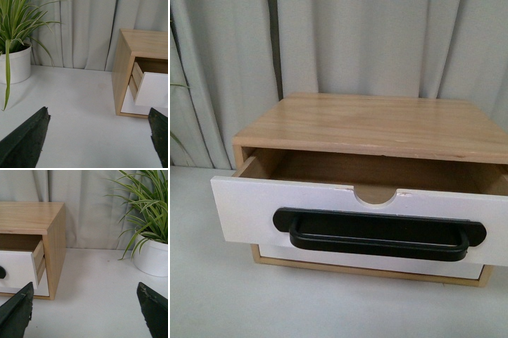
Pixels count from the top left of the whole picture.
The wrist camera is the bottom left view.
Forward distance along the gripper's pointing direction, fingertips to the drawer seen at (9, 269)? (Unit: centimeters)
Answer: 12.6 cm
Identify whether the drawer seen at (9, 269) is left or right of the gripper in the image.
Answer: left
